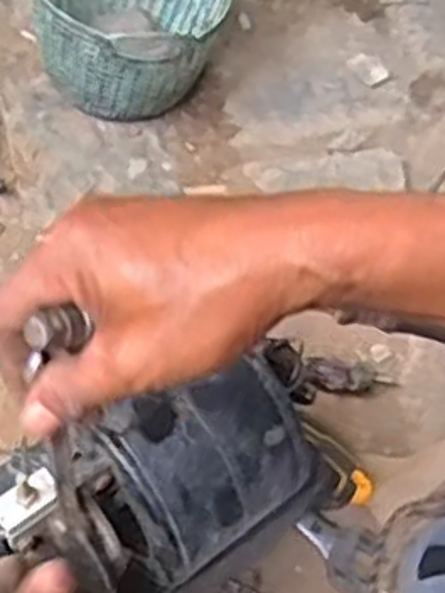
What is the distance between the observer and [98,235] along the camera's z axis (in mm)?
345

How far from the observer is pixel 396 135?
40.26 inches

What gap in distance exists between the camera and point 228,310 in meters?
0.340

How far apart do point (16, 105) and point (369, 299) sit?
0.684 m

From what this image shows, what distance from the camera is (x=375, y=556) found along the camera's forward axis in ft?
2.656

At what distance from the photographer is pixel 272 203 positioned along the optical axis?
1.146 feet

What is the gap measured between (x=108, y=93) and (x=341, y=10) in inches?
13.09

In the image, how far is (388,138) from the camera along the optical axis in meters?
1.020

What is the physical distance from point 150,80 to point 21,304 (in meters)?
0.580

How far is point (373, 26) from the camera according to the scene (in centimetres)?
108.3

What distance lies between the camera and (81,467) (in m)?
0.515

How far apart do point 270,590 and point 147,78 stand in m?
0.461

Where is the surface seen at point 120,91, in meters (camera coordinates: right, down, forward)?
(-0.096, -0.193, 0.901)

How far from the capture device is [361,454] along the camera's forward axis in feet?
2.788

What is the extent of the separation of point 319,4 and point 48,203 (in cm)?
40.9

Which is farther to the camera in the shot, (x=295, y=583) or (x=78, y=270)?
(x=295, y=583)

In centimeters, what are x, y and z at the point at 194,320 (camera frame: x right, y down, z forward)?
(-1.0, 0.8, 33.9)

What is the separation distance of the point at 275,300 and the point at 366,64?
75.7cm

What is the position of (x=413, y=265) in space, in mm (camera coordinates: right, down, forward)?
(65, -11, 341)

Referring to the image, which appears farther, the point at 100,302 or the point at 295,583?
the point at 295,583
